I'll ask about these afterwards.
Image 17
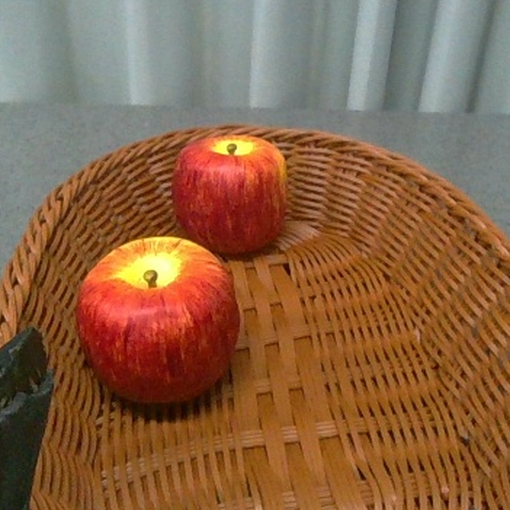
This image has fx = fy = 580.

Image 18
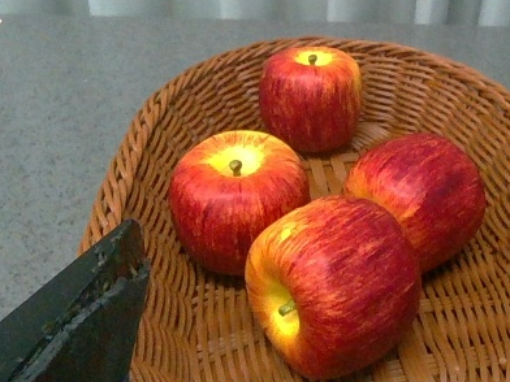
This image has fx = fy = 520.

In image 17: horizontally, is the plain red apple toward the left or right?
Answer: left
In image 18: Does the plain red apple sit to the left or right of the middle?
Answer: right
